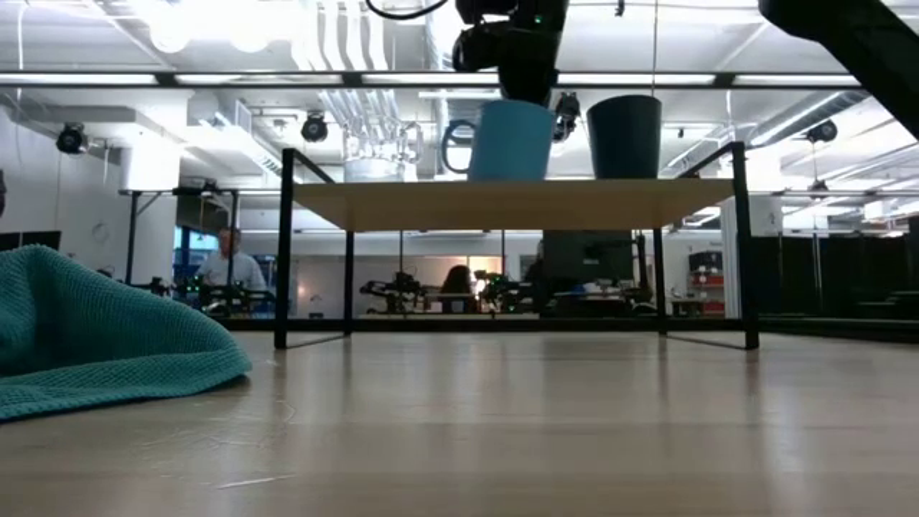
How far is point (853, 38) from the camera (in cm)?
41.1
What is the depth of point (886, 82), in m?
0.408
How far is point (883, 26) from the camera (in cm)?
40.3
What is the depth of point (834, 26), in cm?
41.9
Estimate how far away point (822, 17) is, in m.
0.423
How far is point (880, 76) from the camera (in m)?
0.409
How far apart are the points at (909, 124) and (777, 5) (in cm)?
16.1
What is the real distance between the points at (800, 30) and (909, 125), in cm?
13.0
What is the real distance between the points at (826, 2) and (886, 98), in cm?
10.2
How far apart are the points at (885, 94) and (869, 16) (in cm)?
6.9
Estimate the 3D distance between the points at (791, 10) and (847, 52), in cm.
6.4
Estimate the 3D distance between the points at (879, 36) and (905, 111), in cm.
6.9
